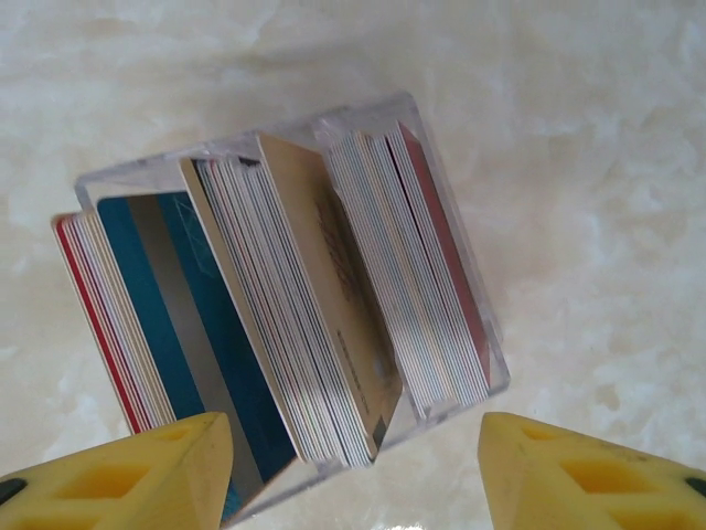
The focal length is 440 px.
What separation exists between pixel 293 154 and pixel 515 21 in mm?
130

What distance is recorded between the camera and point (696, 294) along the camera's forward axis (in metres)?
0.20

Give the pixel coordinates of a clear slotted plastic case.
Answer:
[364, 110]

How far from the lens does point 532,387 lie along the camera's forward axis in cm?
19.2

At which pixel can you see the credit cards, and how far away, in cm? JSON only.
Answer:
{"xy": [332, 299], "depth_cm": 12.1}

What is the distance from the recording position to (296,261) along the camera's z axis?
111 millimetres

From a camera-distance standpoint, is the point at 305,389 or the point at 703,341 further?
the point at 703,341

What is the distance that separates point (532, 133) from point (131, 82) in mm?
171

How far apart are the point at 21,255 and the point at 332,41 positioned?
15.4cm

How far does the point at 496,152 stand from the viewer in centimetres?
19.0

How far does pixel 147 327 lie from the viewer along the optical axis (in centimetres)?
10.4

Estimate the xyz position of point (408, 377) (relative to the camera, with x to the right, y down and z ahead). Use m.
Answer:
(0.016, 0.031, 0.127)

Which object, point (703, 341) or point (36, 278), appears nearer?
point (36, 278)

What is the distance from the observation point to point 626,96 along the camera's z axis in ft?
0.64

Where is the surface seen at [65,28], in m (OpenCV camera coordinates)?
(-0.115, -0.097, 0.172)

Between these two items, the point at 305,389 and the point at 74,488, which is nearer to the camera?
the point at 74,488

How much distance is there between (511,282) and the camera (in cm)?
19.1

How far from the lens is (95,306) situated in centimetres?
10.2

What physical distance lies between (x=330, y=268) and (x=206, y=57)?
113 millimetres
